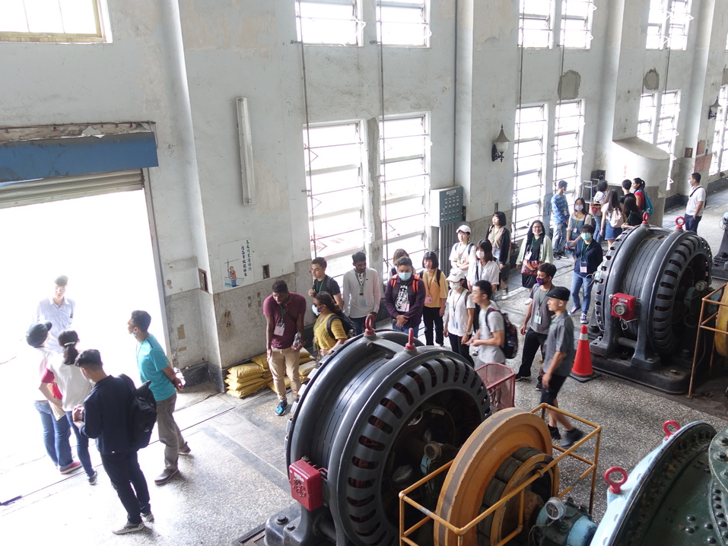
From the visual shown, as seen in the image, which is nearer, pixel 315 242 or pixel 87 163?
pixel 87 163

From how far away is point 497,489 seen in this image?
3652 millimetres

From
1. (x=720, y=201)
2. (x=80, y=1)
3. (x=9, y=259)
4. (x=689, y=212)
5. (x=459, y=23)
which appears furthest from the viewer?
(x=720, y=201)

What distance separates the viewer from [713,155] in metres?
19.2

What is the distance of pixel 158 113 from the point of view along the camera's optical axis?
23.1 feet

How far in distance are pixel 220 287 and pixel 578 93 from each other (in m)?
9.47

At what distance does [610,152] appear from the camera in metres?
13.9

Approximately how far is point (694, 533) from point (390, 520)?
240 centimetres

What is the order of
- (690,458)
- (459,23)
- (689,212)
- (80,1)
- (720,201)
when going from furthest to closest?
(720,201), (689,212), (459,23), (80,1), (690,458)

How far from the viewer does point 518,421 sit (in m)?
3.82

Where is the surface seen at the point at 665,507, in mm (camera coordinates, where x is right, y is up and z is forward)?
(1328, -1034, 2589)

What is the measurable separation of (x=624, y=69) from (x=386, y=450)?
41.8 ft

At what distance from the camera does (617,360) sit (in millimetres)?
7814

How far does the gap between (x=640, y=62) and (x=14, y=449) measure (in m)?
14.7

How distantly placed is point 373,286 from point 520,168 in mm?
5934

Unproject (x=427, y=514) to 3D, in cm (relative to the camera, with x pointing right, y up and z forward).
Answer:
(38, -144, 355)

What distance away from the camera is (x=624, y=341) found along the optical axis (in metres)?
7.83

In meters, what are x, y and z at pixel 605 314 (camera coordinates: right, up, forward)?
(3.13, -0.54, 7.71)

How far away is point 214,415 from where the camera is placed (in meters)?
7.35

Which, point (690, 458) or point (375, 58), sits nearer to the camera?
point (690, 458)

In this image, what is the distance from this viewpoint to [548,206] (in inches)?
510

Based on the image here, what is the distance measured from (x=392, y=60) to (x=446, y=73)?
1.37 meters

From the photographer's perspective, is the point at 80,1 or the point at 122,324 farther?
the point at 122,324
